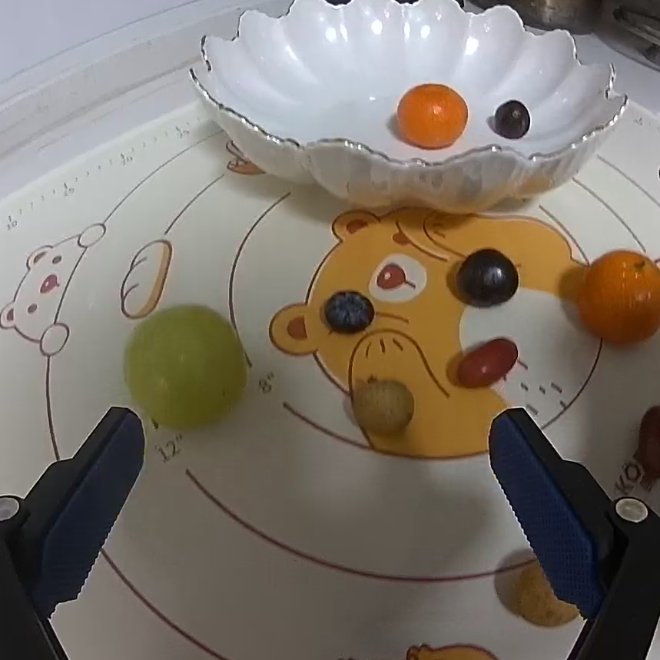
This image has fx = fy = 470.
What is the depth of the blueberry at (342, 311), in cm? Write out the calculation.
Real span ~ 2.3 cm
Edge pixels: (323, 311), (374, 311)
Apparent span = 374 - 323 = 51 px
Depth = focal length * real span / apparent span = 470 * 2.3 / 51 = 21.2 cm
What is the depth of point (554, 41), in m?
0.305
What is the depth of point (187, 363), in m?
0.161
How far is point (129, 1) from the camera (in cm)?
37.0
